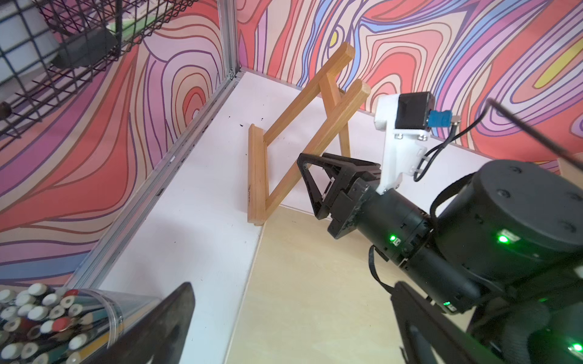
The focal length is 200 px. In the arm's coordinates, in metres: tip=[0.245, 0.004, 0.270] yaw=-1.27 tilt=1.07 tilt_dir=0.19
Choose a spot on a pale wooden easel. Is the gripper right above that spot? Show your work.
Pale wooden easel: pixel (341, 106)
Where the gripper would land: (257, 314)
Gap right in the image ≈ 0.064 m
Gap up in the image ≈ 0.182 m
Image right, in the arm's axes = (cos(yaw), sin(yaw)) = (cos(-1.27), sin(-1.27)) = (0.296, -0.955)
Image up, in the arm's axes = (-sin(yaw), cos(yaw)) = (0.955, 0.296)
Move = gap right × image right + gap up × image up = 0.064 × (0.296, -0.955) + 0.182 × (0.955, 0.296) = (0.193, -0.007) m
New position = tip + move = (0.245, 0.004) + (0.193, -0.007) = (0.438, -0.003) m
Distance to move = √(0.193² + (-0.007)²) = 0.193 m
Lined up (within 0.02 m)? 0.193 ≥ 0.02, so no
